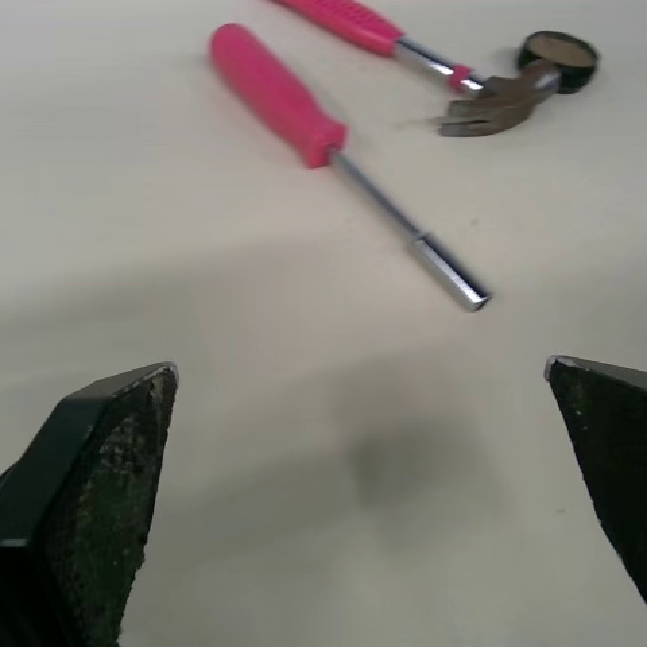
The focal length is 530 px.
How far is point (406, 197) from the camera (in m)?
0.192
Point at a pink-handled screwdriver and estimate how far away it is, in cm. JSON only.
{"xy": [252, 70], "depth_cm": 20.2}
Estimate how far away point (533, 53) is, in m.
0.245
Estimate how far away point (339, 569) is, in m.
0.118
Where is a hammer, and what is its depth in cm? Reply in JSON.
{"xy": [498, 101], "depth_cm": 21.8}
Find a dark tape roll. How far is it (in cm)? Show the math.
Pixel: (573, 54)
Edge pixels: (526, 39), (590, 78)
Span in pixels = sqrt((590 - 526)^2 + (78 - 39)^2) = 75 px
Physical span: about 3.7 cm
Depth = focal length * physical span / span in pixels = 530 * 3.7 / 75 = 26.1 cm
